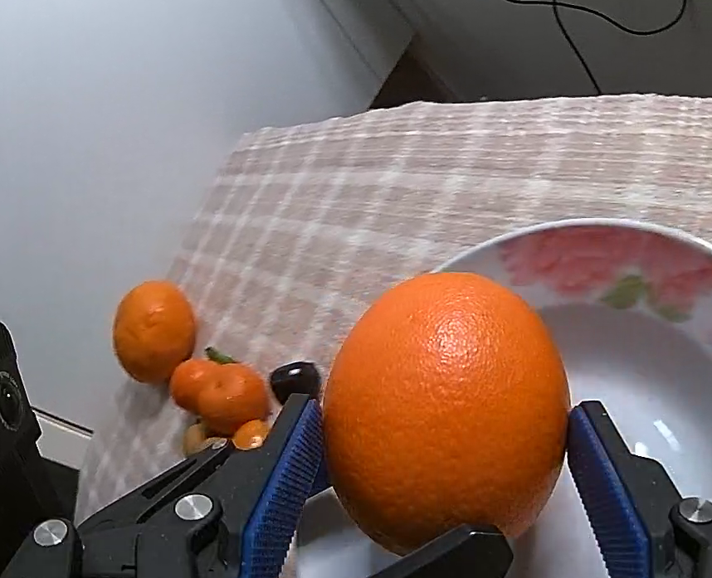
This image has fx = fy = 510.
**what depth is the dark cherry seen at x=294, y=378 at
(Unit: cm)**
~24.0 centimetres.

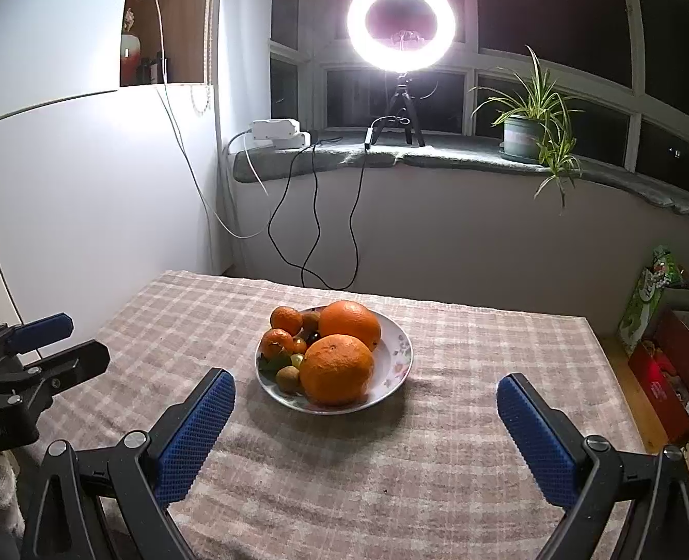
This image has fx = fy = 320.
**what depth is the spot at x=619, y=312 at
(Unit: cm)**
~67.5 centimetres.

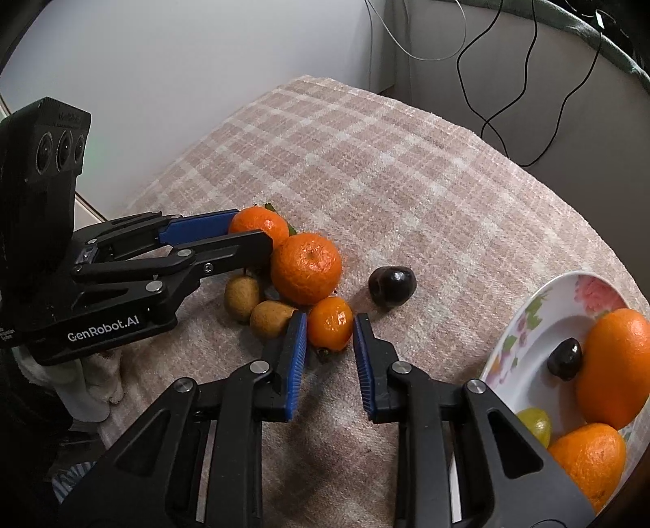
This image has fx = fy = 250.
**what depth is the spot at x=425, y=249 at
(Unit: cm)**
~15.0 centimetres.

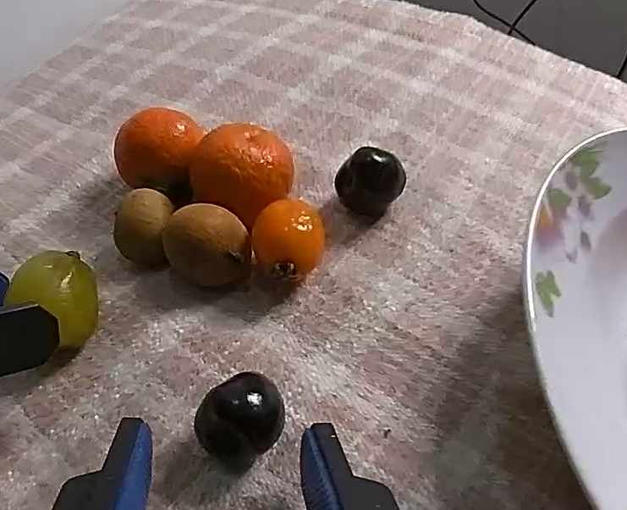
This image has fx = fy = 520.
**what depth is the dark plum seen at x=240, y=413 at
(Unit: cm)**
~12.2 centimetres.

